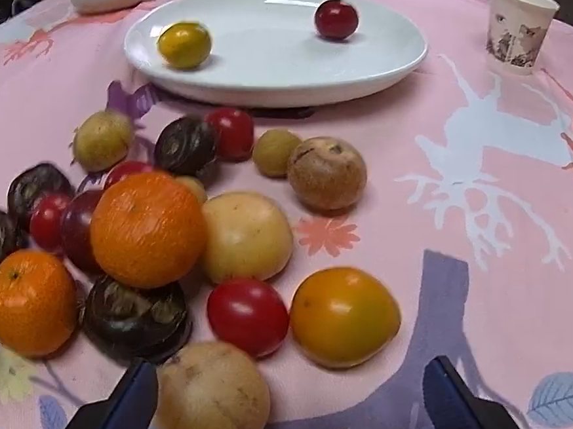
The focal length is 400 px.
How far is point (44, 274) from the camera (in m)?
0.14
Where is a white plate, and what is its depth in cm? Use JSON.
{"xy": [271, 57], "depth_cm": 30.8}
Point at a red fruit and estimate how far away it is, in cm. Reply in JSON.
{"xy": [245, 309], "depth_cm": 14.6}
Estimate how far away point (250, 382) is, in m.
0.13
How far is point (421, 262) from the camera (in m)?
0.19
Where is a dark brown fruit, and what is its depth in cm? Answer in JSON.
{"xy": [128, 324], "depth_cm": 14.1}
